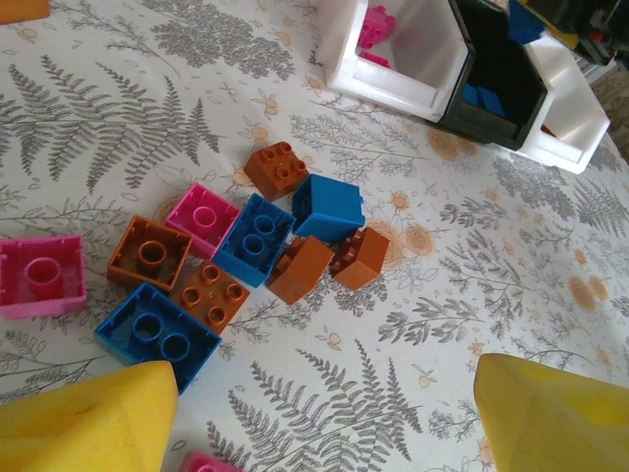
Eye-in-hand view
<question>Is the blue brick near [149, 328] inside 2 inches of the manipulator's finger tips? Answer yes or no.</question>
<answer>no</answer>
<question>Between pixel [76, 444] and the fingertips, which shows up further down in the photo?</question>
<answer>pixel [76, 444]</answer>
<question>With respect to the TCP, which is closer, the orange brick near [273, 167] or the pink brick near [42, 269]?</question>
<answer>the pink brick</answer>
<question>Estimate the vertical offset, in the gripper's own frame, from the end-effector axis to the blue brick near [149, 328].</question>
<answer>2.0 inches down</answer>
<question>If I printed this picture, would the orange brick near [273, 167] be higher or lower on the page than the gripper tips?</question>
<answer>higher</answer>
